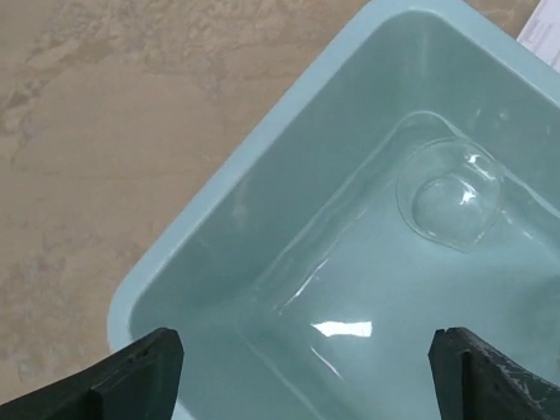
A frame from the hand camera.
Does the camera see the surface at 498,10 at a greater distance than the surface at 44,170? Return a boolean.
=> False
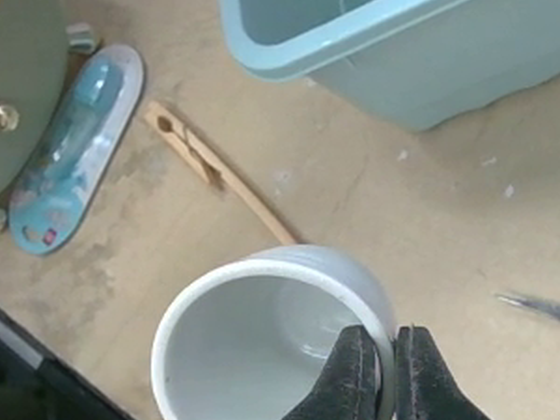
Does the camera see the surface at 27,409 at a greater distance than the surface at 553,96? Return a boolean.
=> True
